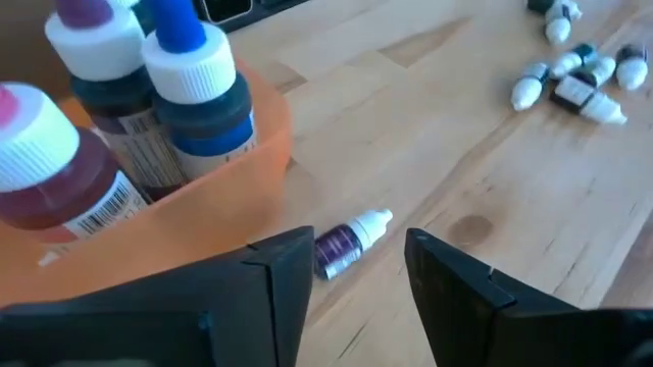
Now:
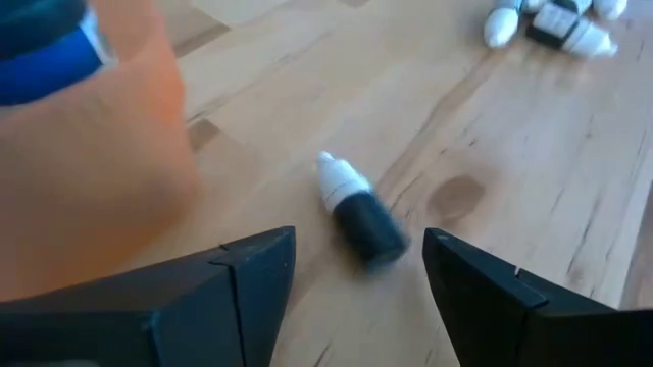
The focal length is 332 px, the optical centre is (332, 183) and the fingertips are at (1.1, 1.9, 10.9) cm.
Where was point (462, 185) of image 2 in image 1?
[477, 221]
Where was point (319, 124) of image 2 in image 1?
[369, 165]
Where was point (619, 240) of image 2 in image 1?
[600, 275]
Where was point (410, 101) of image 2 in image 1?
[442, 151]
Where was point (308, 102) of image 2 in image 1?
[362, 146]
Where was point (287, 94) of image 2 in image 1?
[347, 138]
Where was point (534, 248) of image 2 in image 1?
[527, 274]
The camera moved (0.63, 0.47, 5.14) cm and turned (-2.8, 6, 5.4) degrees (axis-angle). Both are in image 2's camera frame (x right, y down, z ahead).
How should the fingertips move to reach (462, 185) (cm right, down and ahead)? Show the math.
Match in image 1: (477, 221)
Lens distortion: small
With the camera's turn undone = (477, 221) rotated by (2.8, -6, -5.4) degrees = (439, 192)
Shift in x = 439 − 462 = -23 px
Pixels from centre = 439 − 332 = 107 px
Depth = (focal length × move right − pixels from centre × move ahead) / shift = (332 × 0.63 − 107 × 5.14) / (-23) = (209.16 − 549.98) / (-23) = -340.82 / (-23) = 14.8 cm
Right of the camera = (x − centre x) × depth / focal length = (462 − 332) × 14.8 / 332 = 5.8 cm
Down from the camera = (y − centre y) × depth / focal length = (185 − 183) × 14.8 / 332 = 0.1 cm
Offset = (right, down, depth) − fingertips = (5.8, 0.1, 14.8) − (1.1, 1.9, 10.9) = (4.7, -1.8, 3.9) cm
Is that point where the fingertips would close? no
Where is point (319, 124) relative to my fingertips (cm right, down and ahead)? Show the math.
Match in image 1: (369, 165)
Lens distortion: small
With the camera's turn undone = (369, 165) rotated by (2.8, -6, -5.4) degrees = (332, 147)
Shift in y = 147 − 124 = 23 px
Pixels from centre = 147 − 183 = -36 px
Depth = (focal length × move down − pixels from centre × move ahead) / shift = (332 × 0.47 − (-36) × 5.14) / 23 = (156.04 − (-185.04)) / 23 = 341.08 / 23 = 14.8 cm
Right of the camera = (x − centre x) × depth / focal length = (319 − 332) × 14.8 / 332 = -0.6 cm
Down from the camera = (y − centre y) × depth / focal length = (124 − 183) × 14.8 / 332 = -2.6 cm
Offset = (right, down, depth) − fingertips = (-0.6, -2.6, 14.8) − (1.1, 1.9, 10.9) = (-1.7, -4.5, 3.9) cm
Is that point where the fingertips would close? no
